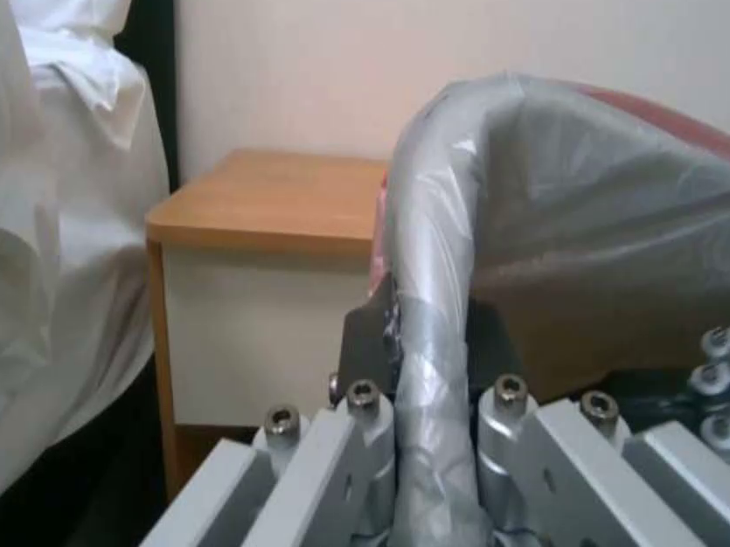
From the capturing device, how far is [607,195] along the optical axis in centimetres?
12.2

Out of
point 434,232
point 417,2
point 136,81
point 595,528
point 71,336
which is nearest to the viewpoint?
point 595,528

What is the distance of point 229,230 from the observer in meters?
0.38

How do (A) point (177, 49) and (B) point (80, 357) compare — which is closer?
(B) point (80, 357)

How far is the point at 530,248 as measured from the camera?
14.1 centimetres

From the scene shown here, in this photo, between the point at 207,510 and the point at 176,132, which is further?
the point at 176,132

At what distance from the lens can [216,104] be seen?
2.183 ft

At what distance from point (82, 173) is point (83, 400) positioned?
0.16 m

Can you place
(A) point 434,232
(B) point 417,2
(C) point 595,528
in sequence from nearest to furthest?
(C) point 595,528
(A) point 434,232
(B) point 417,2

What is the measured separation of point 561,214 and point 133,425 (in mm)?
601

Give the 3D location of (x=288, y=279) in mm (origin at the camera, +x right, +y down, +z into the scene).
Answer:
(-72, 4, 404)

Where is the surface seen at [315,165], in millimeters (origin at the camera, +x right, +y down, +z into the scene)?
(-70, -115, 609)

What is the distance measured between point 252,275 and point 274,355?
0.07 metres

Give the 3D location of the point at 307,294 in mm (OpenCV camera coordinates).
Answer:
(-54, 16, 410)

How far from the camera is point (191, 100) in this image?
662mm

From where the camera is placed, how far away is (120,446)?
1.827ft

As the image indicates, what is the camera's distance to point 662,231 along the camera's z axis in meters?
0.13

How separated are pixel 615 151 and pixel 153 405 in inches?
24.96

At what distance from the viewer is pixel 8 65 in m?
0.21

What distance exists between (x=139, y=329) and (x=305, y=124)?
12.99 inches

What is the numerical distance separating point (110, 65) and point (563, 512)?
51.6 cm

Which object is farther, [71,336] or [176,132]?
[176,132]

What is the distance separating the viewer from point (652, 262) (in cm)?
13.7
